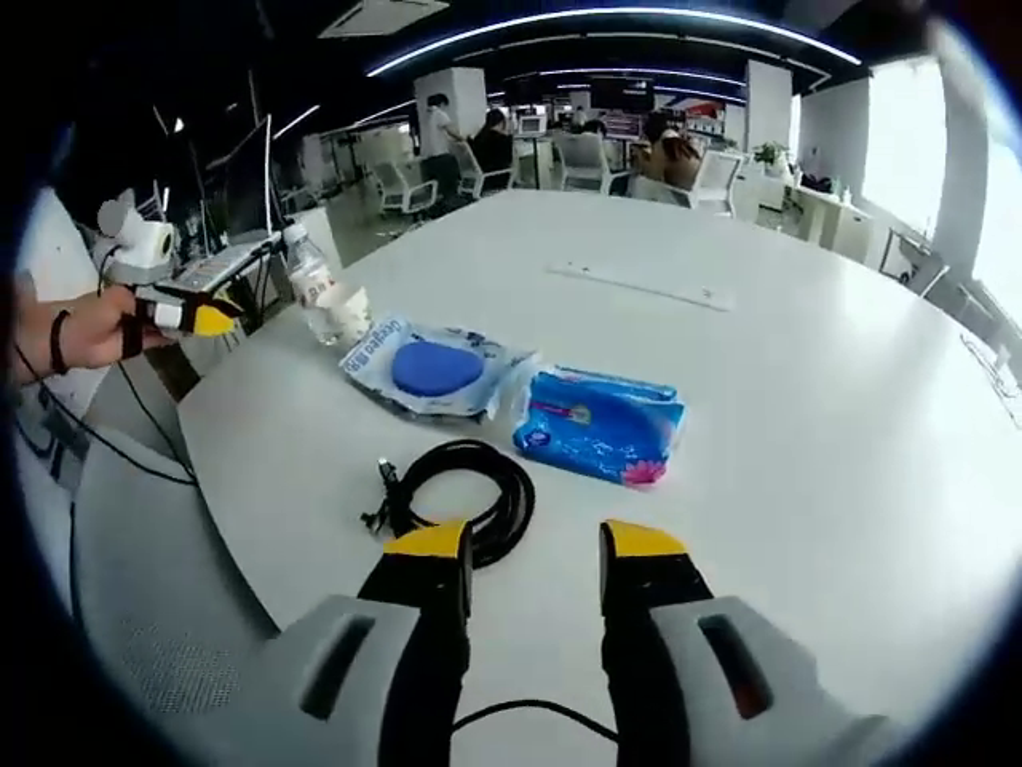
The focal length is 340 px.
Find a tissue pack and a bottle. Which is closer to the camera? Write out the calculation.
Tissue pack: at (599, 425), depth ≈ 27.2 cm
Bottle: at (307, 274), depth ≈ 35.1 cm
Depths: 27.2 < 35.1
Closer: tissue pack
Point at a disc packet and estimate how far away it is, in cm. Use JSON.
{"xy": [431, 368], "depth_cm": 34.3}
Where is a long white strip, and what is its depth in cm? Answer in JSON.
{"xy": [639, 286], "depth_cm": 46.3}
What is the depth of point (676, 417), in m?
0.242
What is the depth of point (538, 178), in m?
3.344
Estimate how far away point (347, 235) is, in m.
3.487
